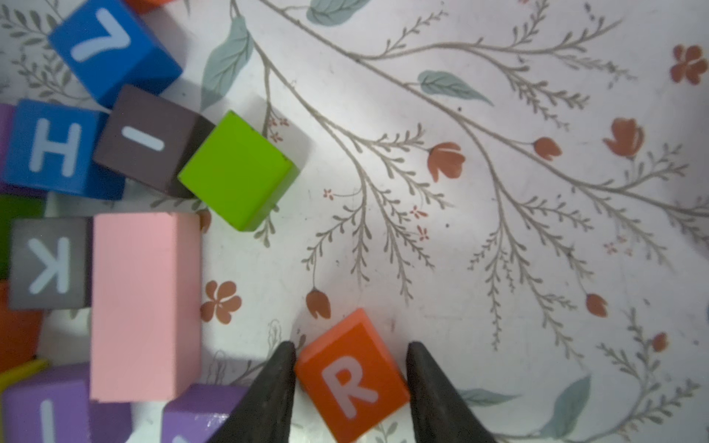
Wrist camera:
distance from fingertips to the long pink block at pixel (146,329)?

2.9 inches

